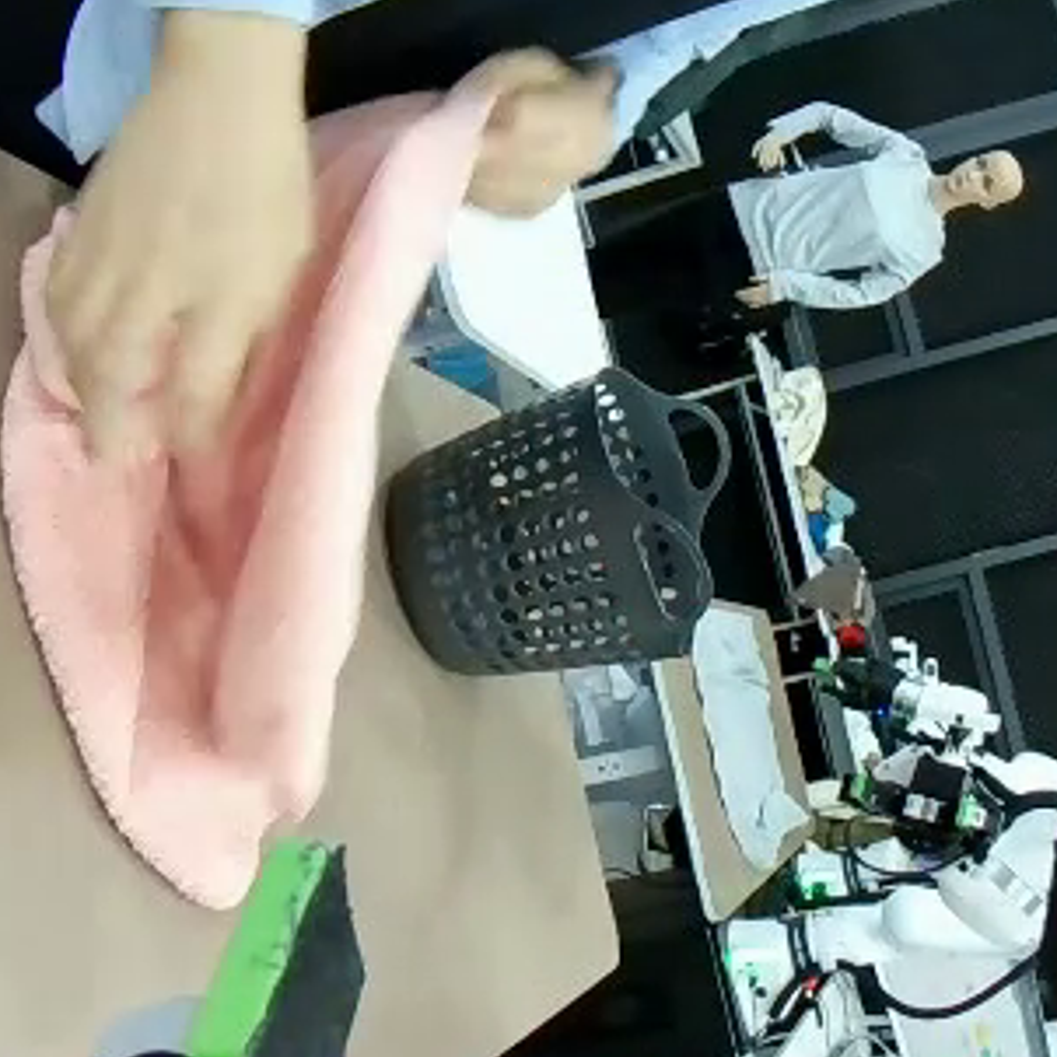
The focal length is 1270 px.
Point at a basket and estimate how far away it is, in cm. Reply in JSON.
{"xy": [544, 530], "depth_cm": 92.7}
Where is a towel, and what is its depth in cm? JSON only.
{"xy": [187, 582], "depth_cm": 64.2}
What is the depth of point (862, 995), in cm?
290.0
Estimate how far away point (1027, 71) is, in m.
4.925
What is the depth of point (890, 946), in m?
2.122
